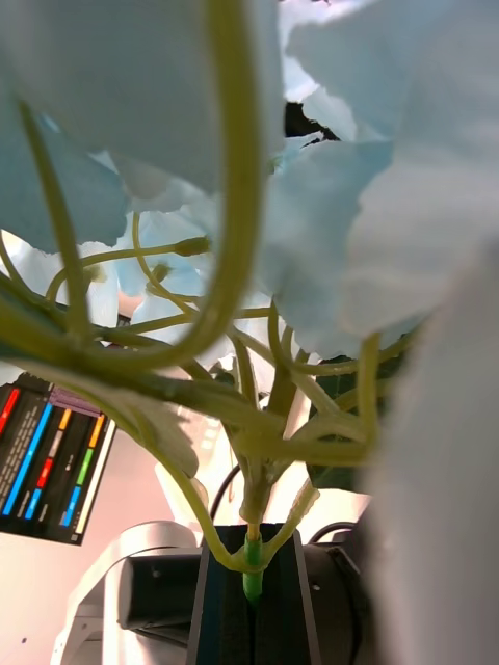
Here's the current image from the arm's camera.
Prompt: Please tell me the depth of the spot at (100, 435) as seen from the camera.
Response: The spot at (100, 435) sits about 1.95 meters away.

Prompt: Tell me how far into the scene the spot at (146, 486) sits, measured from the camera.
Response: Depth: 2.48 meters.

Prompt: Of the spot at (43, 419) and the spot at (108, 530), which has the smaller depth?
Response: The spot at (43, 419) is closer to the camera.

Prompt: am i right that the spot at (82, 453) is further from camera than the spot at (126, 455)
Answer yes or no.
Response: No.

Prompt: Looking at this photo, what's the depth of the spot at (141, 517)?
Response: Maybe 2.48 meters.

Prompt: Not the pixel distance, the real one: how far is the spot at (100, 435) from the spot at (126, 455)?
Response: About 0.51 meters apart.

